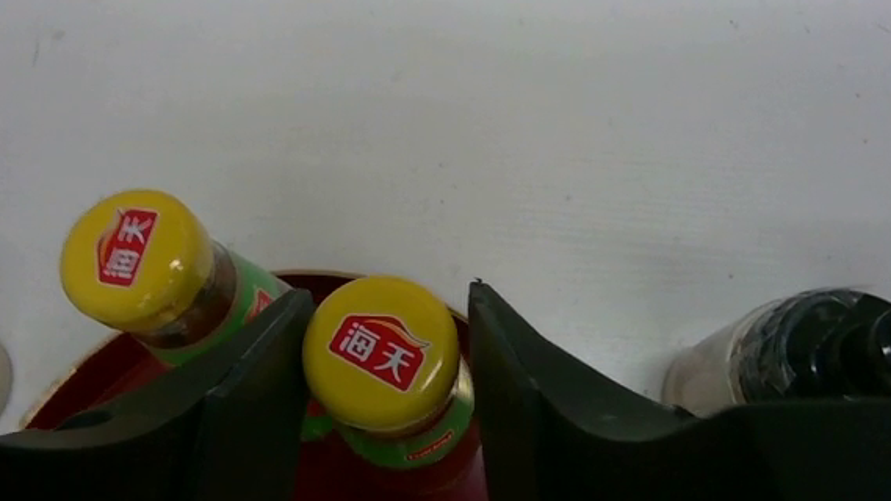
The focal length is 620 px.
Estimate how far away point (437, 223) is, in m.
0.347
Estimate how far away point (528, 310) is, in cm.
32.2
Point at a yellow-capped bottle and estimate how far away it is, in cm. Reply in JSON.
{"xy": [144, 270], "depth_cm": 13.6}
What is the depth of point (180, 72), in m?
0.407
